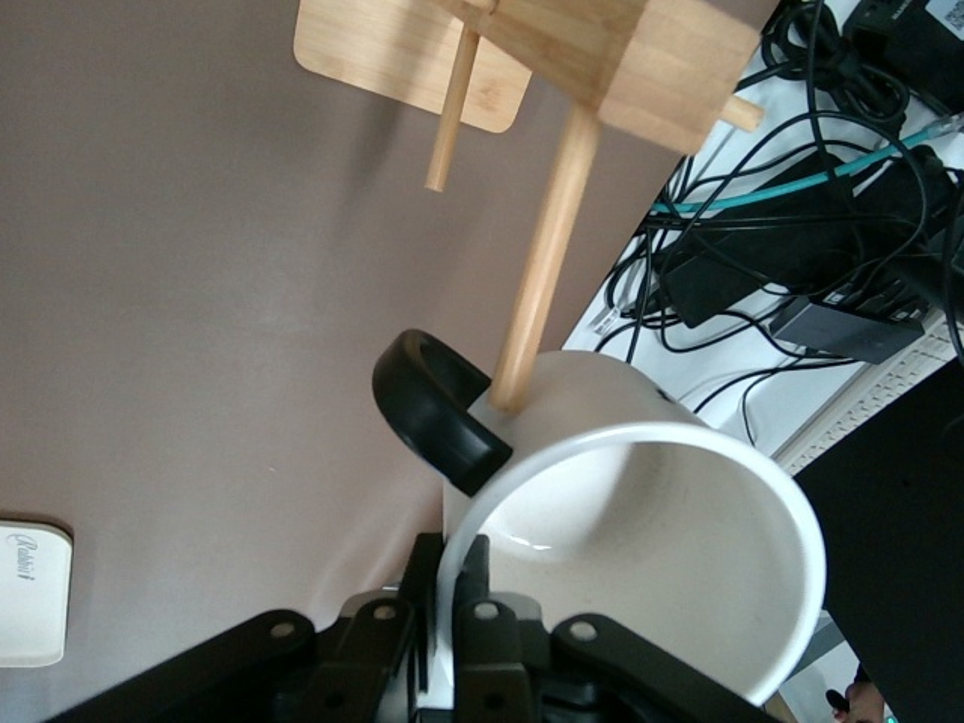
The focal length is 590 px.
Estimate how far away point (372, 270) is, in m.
0.506
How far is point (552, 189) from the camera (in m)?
0.144
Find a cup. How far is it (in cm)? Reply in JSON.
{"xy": [621, 511], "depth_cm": 21.8}
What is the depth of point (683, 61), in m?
0.095
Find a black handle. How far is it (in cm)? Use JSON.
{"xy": [427, 387], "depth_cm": 13.1}
